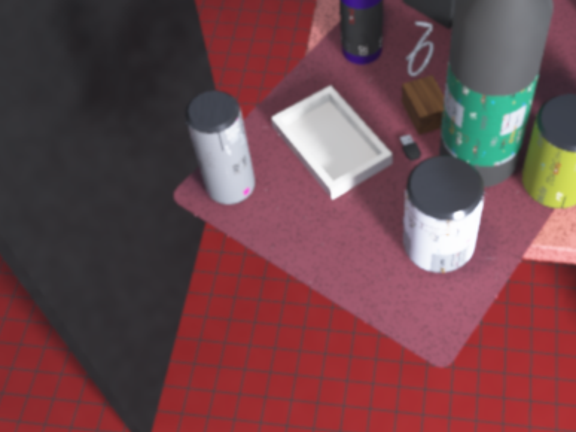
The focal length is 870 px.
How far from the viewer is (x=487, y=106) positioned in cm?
81.9

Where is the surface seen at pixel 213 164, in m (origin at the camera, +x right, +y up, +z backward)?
(-0.074, 0.052, -0.884)

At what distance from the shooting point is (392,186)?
945mm

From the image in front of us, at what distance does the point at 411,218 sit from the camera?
0.828 metres

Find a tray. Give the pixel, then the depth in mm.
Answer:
(332, 142), 980 mm

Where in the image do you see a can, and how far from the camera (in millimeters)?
(566,149), 824 millimeters

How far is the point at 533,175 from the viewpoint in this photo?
2.920ft

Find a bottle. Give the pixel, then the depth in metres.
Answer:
[360,5], 0.958 metres

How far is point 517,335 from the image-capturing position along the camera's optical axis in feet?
5.785

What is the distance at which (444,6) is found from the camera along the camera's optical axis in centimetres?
103.5

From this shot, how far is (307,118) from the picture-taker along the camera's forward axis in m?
1.001

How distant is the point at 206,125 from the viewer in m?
0.839
